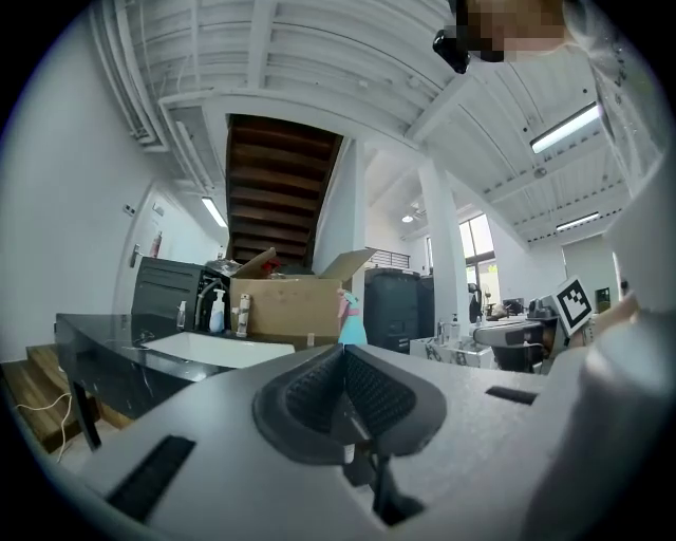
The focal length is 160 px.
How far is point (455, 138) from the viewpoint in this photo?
1365mm

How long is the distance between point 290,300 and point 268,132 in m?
1.794

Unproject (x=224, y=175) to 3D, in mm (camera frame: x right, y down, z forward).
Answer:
(-1683, -1332, 1821)

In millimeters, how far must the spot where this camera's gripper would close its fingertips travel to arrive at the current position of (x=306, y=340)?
589

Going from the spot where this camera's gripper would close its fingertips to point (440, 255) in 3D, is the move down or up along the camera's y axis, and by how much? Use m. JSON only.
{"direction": "up", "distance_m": 0.170}

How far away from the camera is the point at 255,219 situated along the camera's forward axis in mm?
2049

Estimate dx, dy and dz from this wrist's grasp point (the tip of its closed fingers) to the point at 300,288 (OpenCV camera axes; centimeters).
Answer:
(-19.2, 4.4, 60.4)

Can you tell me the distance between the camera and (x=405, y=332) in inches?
47.92

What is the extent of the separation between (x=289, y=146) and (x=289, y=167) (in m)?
0.248

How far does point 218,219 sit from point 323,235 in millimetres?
2393

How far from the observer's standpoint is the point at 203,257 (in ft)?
9.719

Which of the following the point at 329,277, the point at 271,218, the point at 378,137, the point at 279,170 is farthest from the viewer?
the point at 271,218

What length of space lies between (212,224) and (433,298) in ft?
14.122

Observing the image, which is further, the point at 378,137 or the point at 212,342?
the point at 378,137

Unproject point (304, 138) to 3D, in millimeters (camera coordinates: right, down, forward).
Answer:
(-392, -1408, 1443)

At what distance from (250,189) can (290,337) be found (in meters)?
1.998

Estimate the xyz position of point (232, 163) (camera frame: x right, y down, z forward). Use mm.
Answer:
(-1299, -1262, 1504)

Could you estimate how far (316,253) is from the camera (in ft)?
8.638

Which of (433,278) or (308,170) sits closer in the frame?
(433,278)

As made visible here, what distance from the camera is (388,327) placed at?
117.7 centimetres

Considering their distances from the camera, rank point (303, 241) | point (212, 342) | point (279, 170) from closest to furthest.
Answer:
point (212, 342)
point (279, 170)
point (303, 241)

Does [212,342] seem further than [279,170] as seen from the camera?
No

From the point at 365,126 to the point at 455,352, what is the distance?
190.6cm

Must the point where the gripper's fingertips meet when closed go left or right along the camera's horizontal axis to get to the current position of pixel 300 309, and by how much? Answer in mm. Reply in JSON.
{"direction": "left", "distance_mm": 193}

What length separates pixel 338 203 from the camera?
1.681m

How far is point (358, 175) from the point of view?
1.301 metres

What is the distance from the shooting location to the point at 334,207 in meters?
1.824
